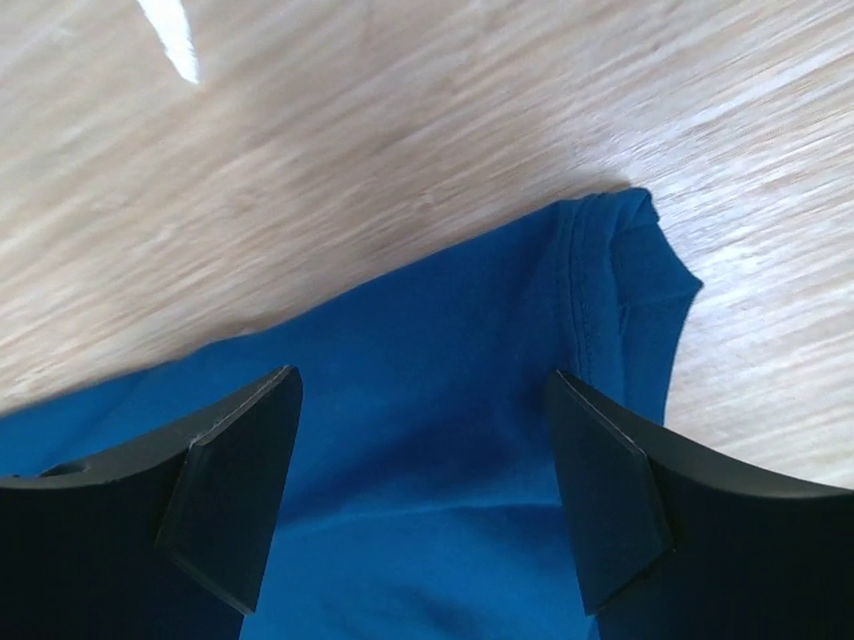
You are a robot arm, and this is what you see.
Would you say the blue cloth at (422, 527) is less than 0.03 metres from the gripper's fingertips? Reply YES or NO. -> NO
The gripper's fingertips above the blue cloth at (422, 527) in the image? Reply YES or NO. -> YES
